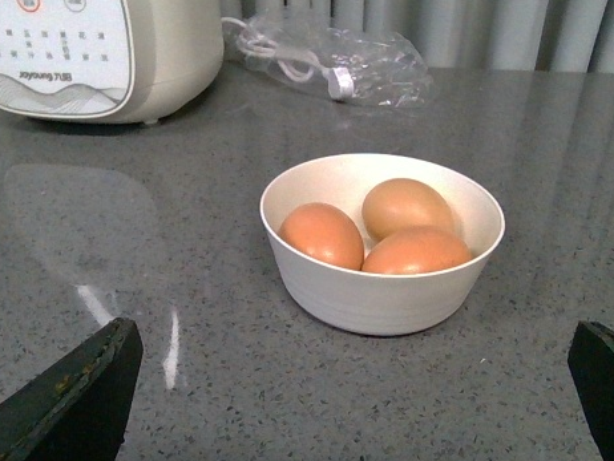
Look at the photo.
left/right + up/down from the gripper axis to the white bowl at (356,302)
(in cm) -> Right: 1.5 cm and down: 7.7 cm.
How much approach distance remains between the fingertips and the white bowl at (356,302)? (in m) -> ~0.103 m.
